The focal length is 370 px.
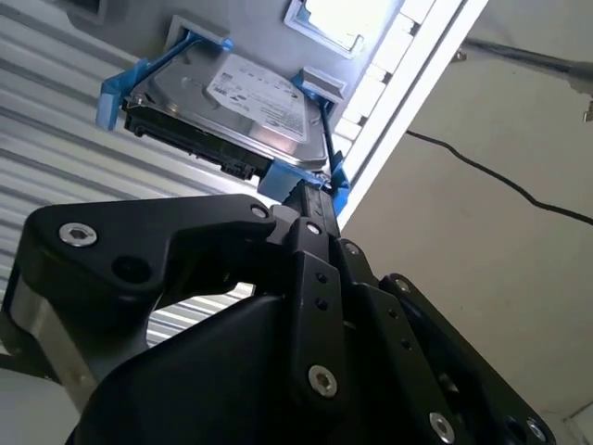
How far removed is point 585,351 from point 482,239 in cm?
117.4

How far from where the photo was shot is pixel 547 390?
222.7cm

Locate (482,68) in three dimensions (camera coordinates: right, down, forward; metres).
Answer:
(0.602, -0.490, 1.166)

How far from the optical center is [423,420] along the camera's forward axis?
0.220 feet

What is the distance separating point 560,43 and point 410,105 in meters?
1.185

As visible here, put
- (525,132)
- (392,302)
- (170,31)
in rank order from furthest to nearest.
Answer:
(525,132) → (170,31) → (392,302)

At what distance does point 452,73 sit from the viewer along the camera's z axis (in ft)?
3.849

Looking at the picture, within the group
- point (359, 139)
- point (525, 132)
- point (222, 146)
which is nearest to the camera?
point (222, 146)

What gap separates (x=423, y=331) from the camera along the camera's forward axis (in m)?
0.105

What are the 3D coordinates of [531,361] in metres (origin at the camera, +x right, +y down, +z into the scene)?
(1.340, 0.795, 2.055)

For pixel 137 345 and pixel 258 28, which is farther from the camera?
pixel 258 28

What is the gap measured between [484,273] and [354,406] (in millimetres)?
1808

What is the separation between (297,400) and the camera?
0.204 ft

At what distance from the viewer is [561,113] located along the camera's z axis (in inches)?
49.54

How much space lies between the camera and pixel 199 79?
0.671 feet

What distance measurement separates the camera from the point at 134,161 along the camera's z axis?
1.176ft

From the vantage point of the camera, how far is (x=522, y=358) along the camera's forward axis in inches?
80.02

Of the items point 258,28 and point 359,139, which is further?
point 359,139

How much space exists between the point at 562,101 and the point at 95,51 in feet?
4.750

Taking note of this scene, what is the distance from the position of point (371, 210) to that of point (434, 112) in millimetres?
421

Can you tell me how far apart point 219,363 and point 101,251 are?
31 millimetres

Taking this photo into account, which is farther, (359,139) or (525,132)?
(525,132)

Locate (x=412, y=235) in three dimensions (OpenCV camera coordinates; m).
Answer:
(0.488, 0.063, 1.517)
